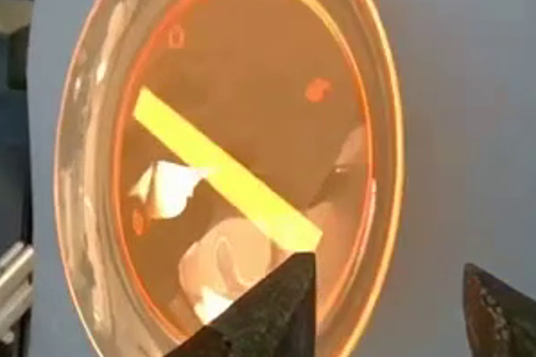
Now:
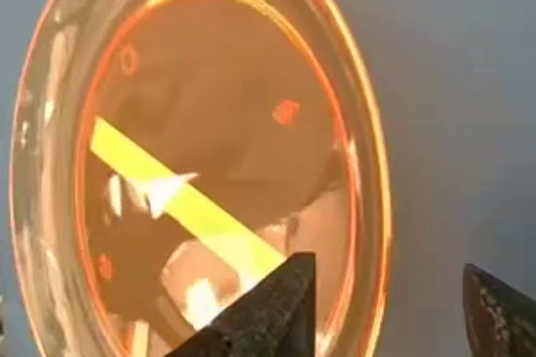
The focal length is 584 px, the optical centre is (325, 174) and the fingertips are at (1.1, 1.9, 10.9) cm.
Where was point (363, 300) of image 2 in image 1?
[365, 275]
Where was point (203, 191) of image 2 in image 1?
[239, 160]
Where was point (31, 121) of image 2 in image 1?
[84, 80]
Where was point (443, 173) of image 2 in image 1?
[453, 164]
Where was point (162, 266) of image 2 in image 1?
[197, 226]
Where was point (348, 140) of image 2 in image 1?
[371, 125]
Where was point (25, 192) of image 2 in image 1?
[72, 146]
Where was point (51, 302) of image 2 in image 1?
[85, 246]
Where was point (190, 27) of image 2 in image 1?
[239, 12]
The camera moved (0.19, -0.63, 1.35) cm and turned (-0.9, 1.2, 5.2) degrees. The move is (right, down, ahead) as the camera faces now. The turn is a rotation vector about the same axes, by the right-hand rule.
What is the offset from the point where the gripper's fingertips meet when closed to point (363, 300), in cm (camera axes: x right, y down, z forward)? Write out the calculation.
In image 1: (365, 275)
Lens distortion: small
With the camera's turn undone = (365, 275) rotated by (0.9, -1.2, -5.2) degrees = (361, 262)
Parallax in y = 262 - 300 = -38 px
Pixels from centre = 262 - 174 = 88 px
Depth = (focal length * move down - pixels from centre * move ahead) / parallax = (584 * (-0.63) - 88 * 1.35) / (-38) = (-367.92 - 118.8) / (-38) = -486.72 / (-38) = 12.8 cm
Right of the camera = (x - centre x) * depth / focal length = (363 - 325) * 12.8 / 584 = 0.8 cm
Down from the camera = (y - centre y) * depth / focal length = (300 - 174) * 12.8 / 584 = 2.8 cm
From the fingertips = (right, down, depth) - fingertips = (0.8, 2.8, 12.8) - (1.1, 1.9, 10.9) = (-0.3, 0.9, 1.9) cm
Between the fingers? maybe
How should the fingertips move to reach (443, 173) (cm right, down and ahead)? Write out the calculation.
In image 1: (453, 164)
Lens distortion: small
With the camera's turn undone = (453, 164) rotated by (0.9, -1.2, -5.2) degrees = (438, 144)
Parallax in y = 144 - 173 = -29 px
Pixels from centre = 144 - 174 = -30 px
Depth = (focal length * move down - pixels from centre * move ahead) / parallax = (584 * (-0.63) - (-30) * 1.35) / (-29) = (-367.92 - (-40.5)) / (-29) = -327.42 / (-29) = 11.3 cm
Right of the camera = (x - centre x) * depth / focal length = (443 - 325) * 11.3 / 584 = 2.3 cm
Down from the camera = (y - centre y) * depth / focal length = (173 - 174) * 11.3 / 584 = 0.0 cm
From the fingertips = (right, down, depth) - fingertips = (2.3, 0.0, 11.3) - (1.1, 1.9, 10.9) = (1.2, -1.9, 0.4) cm
Between the fingers? maybe
